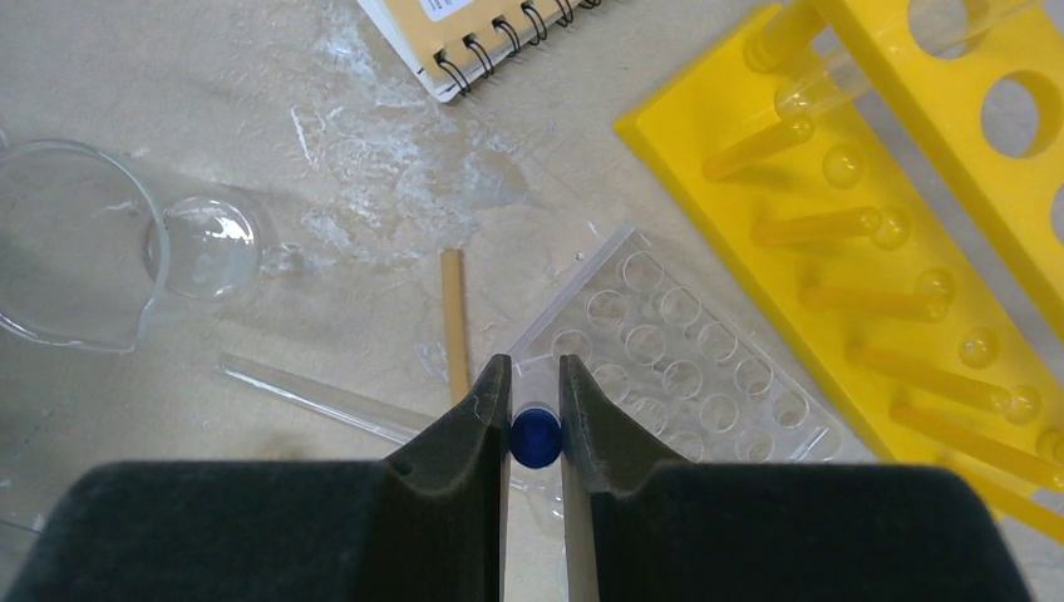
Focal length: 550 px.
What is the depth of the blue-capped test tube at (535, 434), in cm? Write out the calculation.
True size ~ 1.4 cm
Edge pixels: (535, 406), (535, 468)
Size in pixels = 468 - 406 = 62 px
Distance = focal length * true size / size in pixels = 550 * 1.4 / 62 = 12.4 cm
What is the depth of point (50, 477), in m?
0.224
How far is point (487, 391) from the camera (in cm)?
11.2
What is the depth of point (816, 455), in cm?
23.7
